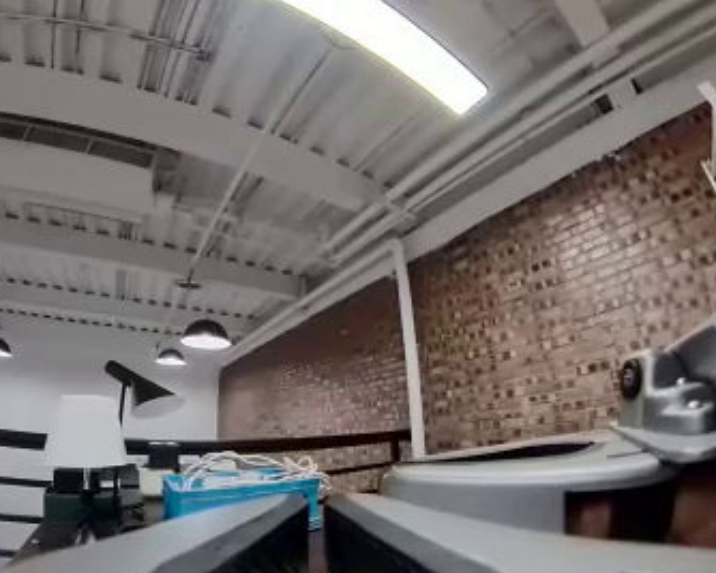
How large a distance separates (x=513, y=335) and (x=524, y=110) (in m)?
1.37

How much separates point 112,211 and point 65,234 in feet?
3.08

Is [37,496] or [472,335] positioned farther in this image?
[37,496]

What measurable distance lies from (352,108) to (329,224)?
118.5 cm

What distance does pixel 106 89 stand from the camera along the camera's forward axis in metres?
1.40

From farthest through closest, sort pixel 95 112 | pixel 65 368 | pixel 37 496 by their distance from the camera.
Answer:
pixel 65 368
pixel 37 496
pixel 95 112

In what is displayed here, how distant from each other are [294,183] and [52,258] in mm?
3099

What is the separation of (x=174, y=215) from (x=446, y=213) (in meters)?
2.32

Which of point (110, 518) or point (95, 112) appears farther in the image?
point (95, 112)

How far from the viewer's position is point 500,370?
76.46 inches

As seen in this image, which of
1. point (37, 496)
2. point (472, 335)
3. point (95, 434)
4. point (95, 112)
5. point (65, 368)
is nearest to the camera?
point (95, 434)

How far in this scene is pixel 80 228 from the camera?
2.48 meters

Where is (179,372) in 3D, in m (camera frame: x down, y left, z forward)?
(1.353, 2.885, 4.570)

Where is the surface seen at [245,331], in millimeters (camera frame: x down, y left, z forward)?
(693, 1768, 4846)

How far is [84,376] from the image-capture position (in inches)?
143.47

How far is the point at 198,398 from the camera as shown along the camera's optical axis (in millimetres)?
4642

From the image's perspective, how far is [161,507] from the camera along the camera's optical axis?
0.76 meters

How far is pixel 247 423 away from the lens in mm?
4279

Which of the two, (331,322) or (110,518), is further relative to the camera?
(331,322)

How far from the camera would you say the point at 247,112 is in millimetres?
1905

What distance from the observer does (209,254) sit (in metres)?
3.27

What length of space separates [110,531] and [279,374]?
3.46m

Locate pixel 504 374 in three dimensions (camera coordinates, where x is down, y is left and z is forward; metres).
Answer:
(0.517, -0.919, 1.915)
